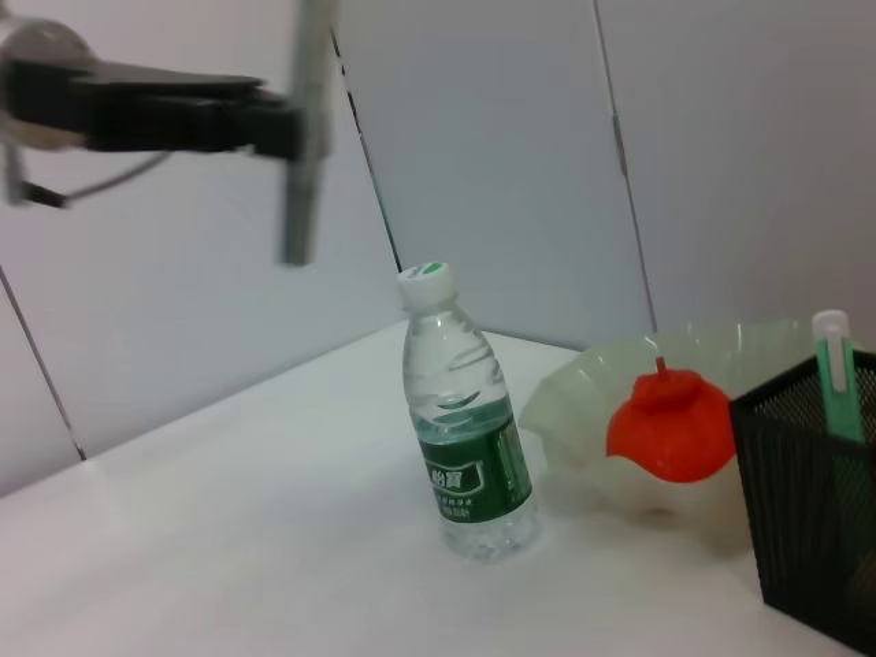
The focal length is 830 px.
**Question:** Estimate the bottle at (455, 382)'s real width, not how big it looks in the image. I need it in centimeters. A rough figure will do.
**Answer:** Around 6 centimeters across.

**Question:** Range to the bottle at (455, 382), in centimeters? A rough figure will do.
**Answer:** The depth is 47 centimeters.

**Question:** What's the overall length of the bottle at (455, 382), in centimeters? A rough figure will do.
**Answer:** 18 centimeters.

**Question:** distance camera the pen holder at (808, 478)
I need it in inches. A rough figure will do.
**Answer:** 14 inches, roughly.

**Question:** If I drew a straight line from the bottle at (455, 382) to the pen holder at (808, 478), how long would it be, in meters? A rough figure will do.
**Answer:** Somewhere around 0.19 meters.

